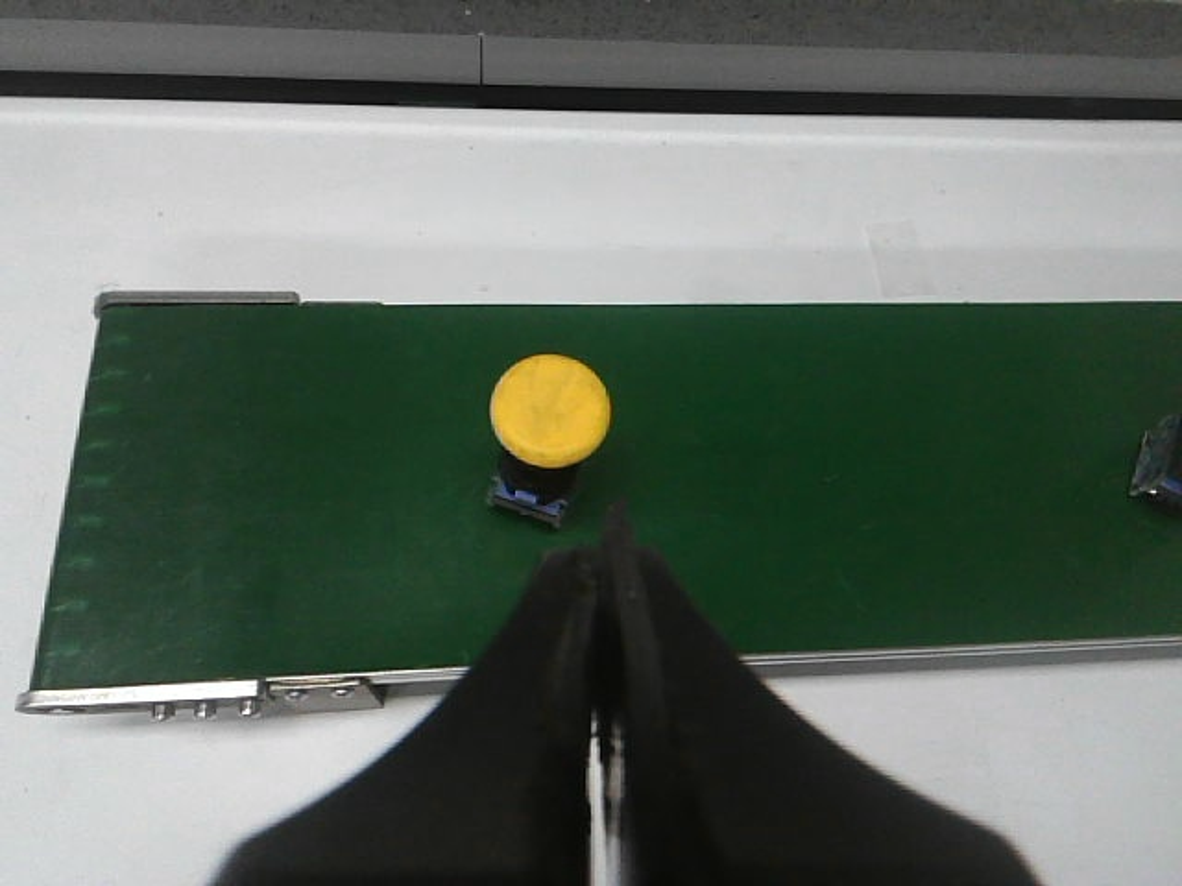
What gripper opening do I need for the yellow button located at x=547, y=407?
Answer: The yellow button located at x=547, y=407: about 3.9 centimeters.
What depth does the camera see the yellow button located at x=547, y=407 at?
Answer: It's 29.6 centimeters away.
